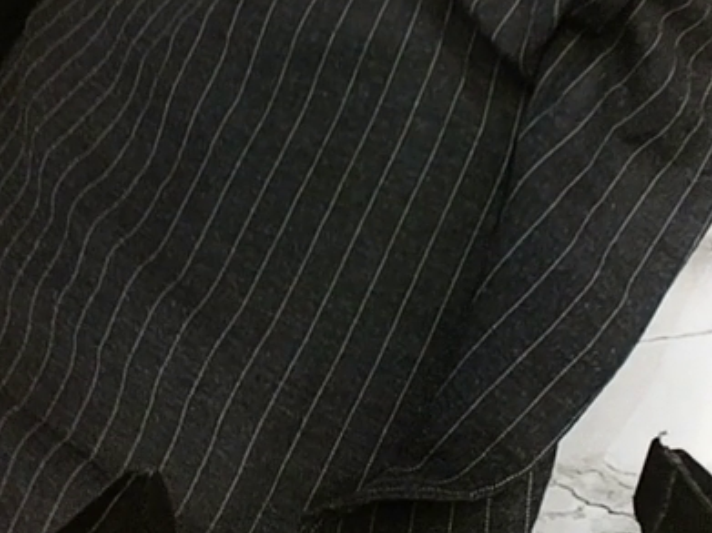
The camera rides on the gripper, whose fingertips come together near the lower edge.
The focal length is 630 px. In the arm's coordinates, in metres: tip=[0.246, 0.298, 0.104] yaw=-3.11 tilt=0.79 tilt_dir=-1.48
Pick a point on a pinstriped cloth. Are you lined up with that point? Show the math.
Pinstriped cloth: pixel (277, 164)
Spot straight below the gripper: (405, 464)
Gap right in the picture ≈ -0.042 m
Gap up in the picture ≈ 0.095 m
Picture right, in the arm's axes = (cos(yaw), sin(yaw)) = (cos(-3.11), sin(-3.11)) = (-1.000, -0.032)
Picture up, in the arm's axes = (-sin(yaw), cos(yaw)) = (0.032, -1.000)
Move = gap right × picture right + gap up × picture up = -0.042 × (-1.000, -0.032) + 0.095 × (0.032, -1.000) = (0.045, -0.094) m
New position = tip + move = (0.246, 0.298) + (0.045, -0.094) = (0.291, 0.204) m
Distance to move = √(0.045² + (-0.094)²) = 0.104 m
Lined up (within 0.02 m)? 0.104 ≥ 0.02, so no
